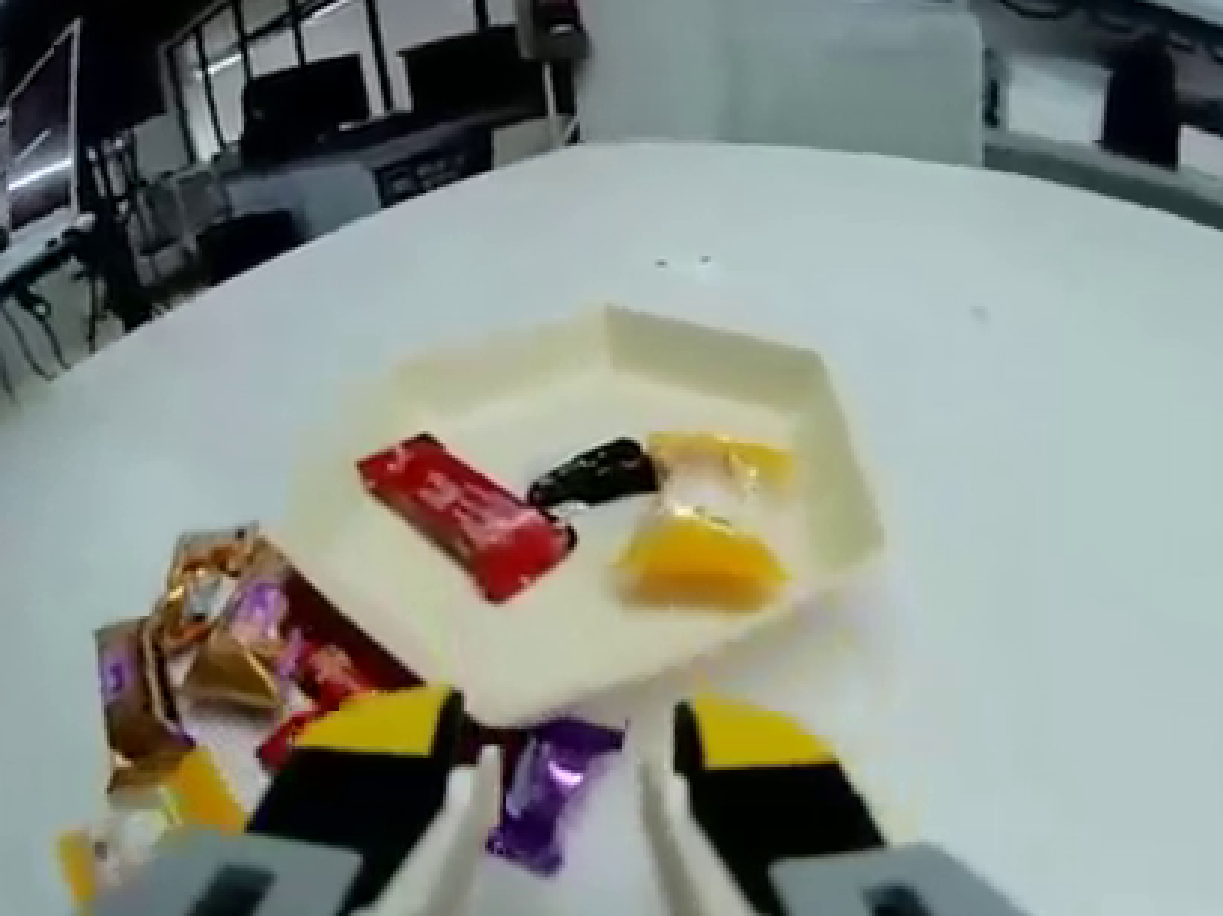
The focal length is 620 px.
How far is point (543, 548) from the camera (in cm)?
20.3
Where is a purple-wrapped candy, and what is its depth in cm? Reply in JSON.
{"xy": [566, 750], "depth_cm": 14.1}
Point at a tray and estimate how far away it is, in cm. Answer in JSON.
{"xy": [519, 400], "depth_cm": 30.2}
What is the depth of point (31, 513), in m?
0.28
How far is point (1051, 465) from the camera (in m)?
0.21
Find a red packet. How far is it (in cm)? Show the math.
Position in the image: (480, 524)
Edge pixels: (433, 540), (490, 478)
Size in the image = √((490 - 433)² + (540 - 478)²) = 84 px
Actual size ≈ 3.0 cm
Distance from the camera = focal length · actual size / size in the image = 620 · 3.0 / 84 = 22.1 cm
